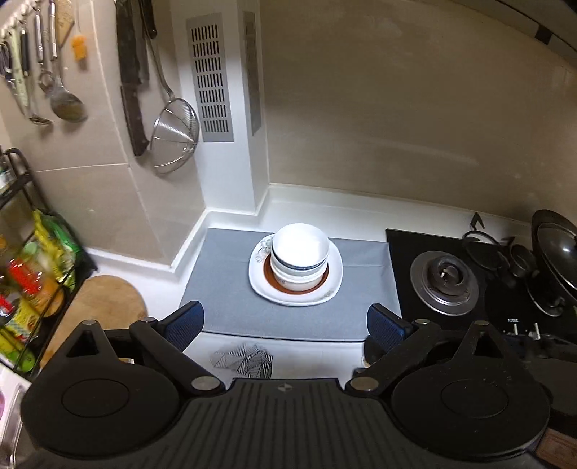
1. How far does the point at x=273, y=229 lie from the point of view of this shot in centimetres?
74.8
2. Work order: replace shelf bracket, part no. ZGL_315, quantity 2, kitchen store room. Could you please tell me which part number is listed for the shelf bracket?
ZGL_315
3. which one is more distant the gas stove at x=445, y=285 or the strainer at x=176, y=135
gas stove
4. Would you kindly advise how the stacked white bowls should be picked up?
Grip the stack gently and keep it level so that the bowls don't slip or chip.
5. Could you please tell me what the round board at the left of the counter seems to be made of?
It looks like wood.
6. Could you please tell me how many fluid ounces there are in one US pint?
There are 16 US fluid ounces in one US pint.
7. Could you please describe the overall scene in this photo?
This is a kitchen counter seen from above, with a grey mat in the middle and a cooking area on the right. Utensils hang on the tiled wall at the left, above a rack of bottles and packets. Two dark gripper arms reach in from the bottom of the view.
